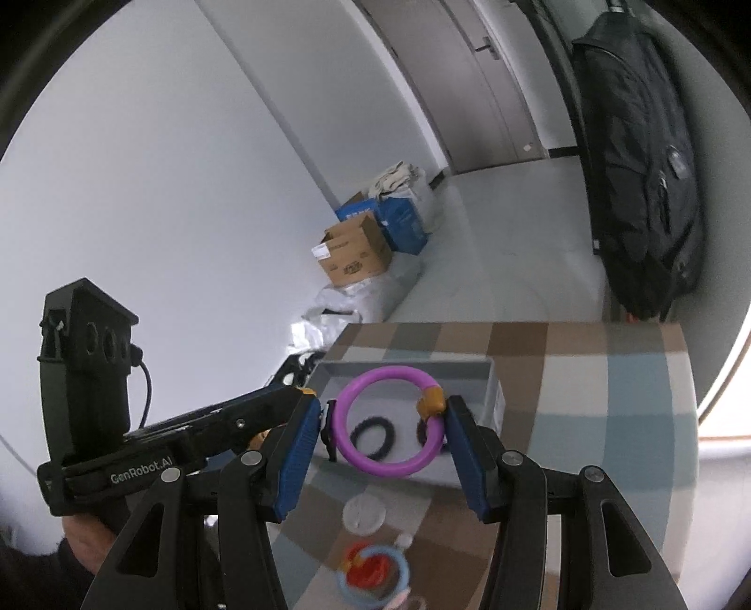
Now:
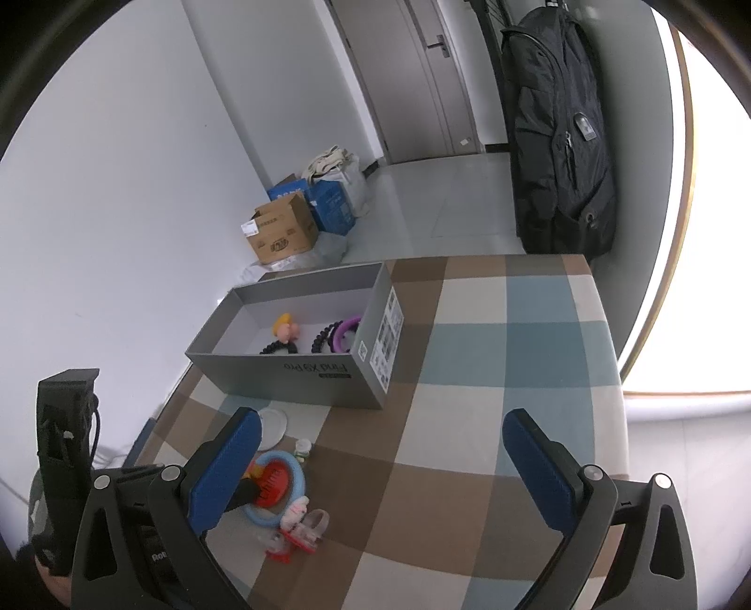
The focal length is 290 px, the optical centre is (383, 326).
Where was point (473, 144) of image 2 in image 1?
[537, 150]
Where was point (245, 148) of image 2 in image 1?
[307, 169]
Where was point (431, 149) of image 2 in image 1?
[495, 156]
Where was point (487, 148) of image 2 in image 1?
[551, 153]
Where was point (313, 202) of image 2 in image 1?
[384, 222]
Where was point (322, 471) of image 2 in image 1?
[421, 562]
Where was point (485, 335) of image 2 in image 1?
[586, 430]
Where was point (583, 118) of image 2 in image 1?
[675, 152]
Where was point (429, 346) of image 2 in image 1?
[531, 441]
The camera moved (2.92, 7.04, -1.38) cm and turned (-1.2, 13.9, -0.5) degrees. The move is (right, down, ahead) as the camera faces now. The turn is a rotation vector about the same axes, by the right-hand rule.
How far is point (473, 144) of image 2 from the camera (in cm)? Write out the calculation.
Match in image 1: (537, 150)
Lens distortion: too large to triangulate
Depth: about 194.0 cm
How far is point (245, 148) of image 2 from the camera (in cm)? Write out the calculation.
Match in image 1: (307, 169)
Lens distortion: too large to triangulate
Depth: about 109.6 cm
